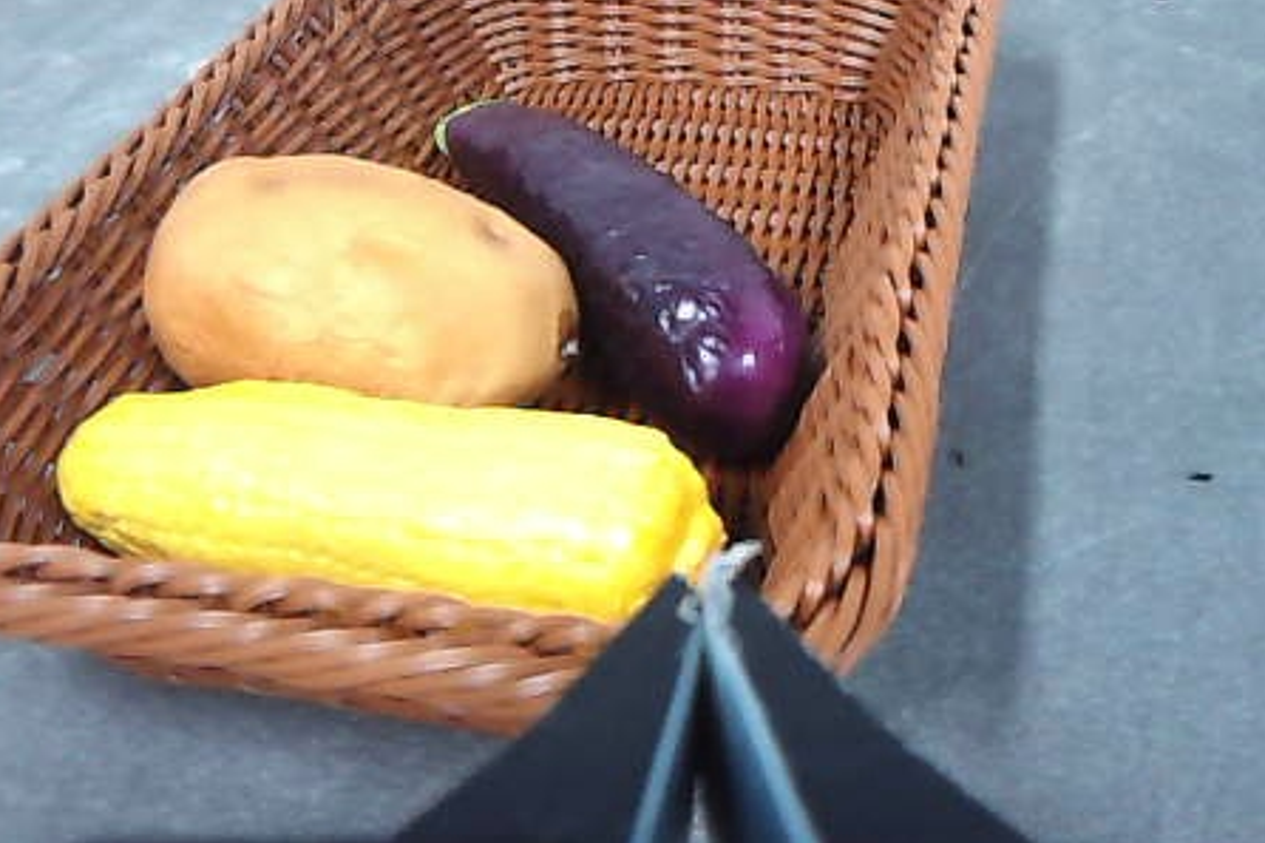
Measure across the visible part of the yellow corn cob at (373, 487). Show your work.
Actual span ≈ 12.8 cm
Endpoints: (66, 446), (721, 534)
Apparent span = sqrt((721 - 66)^2 + (534 - 446)^2) = 661 px
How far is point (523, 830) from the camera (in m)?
0.08
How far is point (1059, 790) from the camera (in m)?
0.23
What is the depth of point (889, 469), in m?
0.20
